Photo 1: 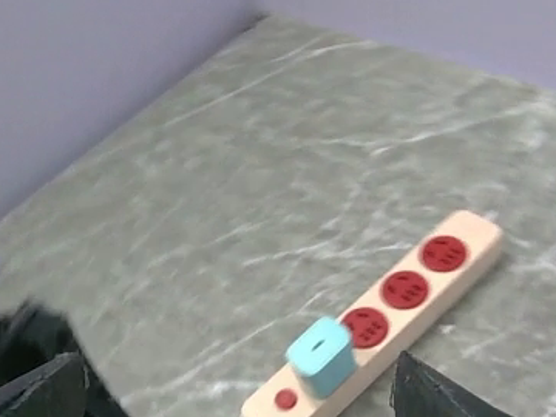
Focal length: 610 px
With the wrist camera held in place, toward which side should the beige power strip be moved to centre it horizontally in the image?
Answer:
left
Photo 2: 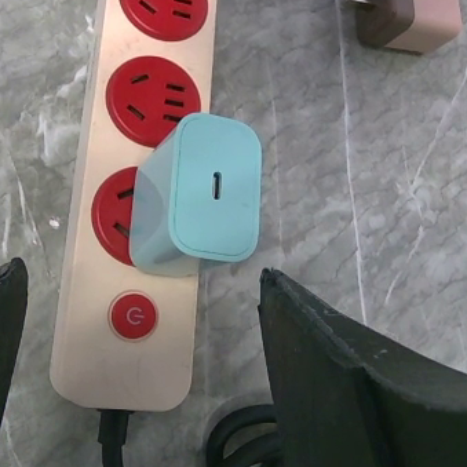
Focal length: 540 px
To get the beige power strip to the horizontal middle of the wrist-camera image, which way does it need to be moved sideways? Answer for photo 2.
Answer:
right
